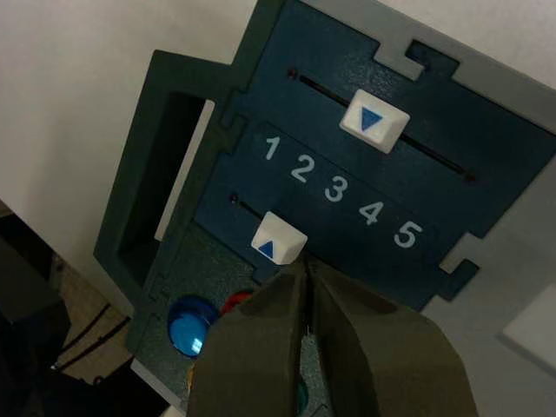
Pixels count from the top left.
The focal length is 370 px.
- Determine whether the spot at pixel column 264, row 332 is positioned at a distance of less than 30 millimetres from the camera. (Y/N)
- N
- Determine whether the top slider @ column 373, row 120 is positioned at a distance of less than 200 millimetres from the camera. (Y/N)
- Y
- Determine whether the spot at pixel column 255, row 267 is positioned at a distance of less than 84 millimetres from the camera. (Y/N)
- N
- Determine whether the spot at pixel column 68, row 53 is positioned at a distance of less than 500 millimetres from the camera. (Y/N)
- Y
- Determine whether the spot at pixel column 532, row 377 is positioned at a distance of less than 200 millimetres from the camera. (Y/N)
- Y
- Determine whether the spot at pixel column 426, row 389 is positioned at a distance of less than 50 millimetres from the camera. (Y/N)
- N
